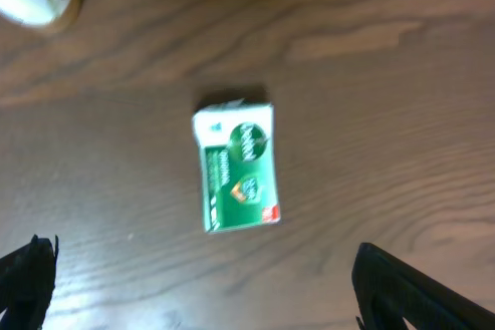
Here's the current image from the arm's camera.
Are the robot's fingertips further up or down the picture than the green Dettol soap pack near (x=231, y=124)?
down
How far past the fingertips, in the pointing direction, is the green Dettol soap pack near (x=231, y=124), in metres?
0.140
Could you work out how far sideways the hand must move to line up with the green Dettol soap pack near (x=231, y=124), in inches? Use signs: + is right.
0.7
